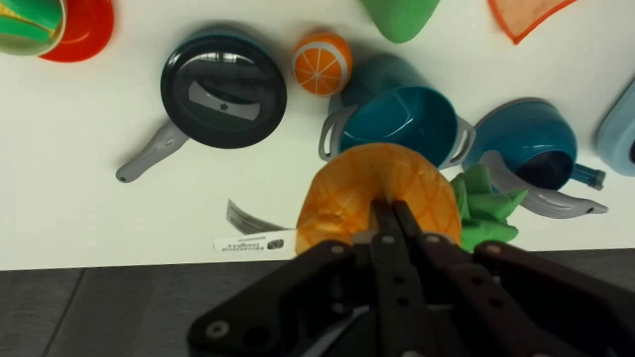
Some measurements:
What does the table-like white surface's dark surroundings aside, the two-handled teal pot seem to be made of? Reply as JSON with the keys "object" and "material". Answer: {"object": "two-handled teal pot", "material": "plastic"}
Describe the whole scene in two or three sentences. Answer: A black gripper holds an orange toy with green leaves, which looks like a pineapple, over a white surface. Around it are toy kitchen items, including teal cookware with gray handles and a toy orange slice. A dark gray floor shows beyond the edge of the white surface.
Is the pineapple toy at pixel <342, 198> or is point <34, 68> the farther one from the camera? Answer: Point <34, 68>
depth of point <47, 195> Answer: 16.3 in
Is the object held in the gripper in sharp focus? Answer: No, it's a bit blurry.
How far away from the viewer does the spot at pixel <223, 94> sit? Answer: 13.2 in
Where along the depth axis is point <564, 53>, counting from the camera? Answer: 15.6 in
